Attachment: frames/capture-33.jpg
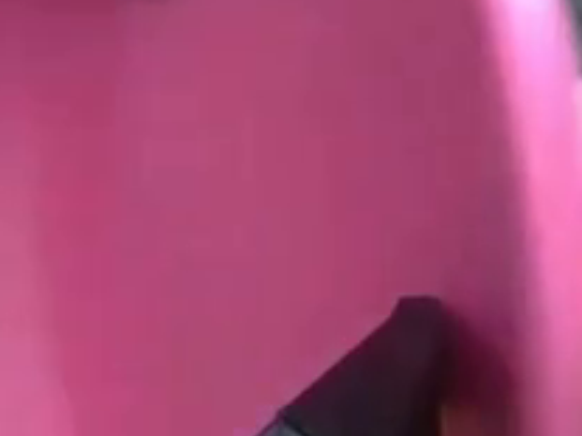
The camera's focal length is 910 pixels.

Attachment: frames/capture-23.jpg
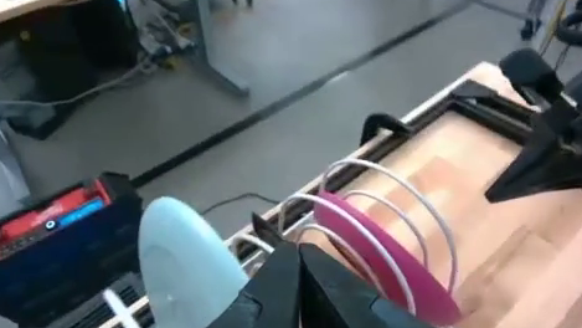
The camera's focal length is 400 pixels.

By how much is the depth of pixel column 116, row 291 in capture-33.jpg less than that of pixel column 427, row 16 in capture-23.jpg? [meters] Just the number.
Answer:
2.589
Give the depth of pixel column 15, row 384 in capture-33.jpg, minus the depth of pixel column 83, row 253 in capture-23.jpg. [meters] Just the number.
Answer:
-1.009
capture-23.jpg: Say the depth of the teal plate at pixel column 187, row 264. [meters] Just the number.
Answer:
0.278
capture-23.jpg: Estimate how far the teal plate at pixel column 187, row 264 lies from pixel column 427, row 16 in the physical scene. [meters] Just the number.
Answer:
2.881
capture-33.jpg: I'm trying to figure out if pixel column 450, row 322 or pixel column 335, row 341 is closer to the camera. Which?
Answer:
pixel column 450, row 322
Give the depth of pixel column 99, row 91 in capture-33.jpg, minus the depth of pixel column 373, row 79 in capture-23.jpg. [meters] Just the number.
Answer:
-2.104
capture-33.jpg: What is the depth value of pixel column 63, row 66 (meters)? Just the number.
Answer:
0.208
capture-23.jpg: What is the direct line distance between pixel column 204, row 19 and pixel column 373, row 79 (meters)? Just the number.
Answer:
0.981
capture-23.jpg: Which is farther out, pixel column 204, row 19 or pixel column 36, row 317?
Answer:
pixel column 204, row 19
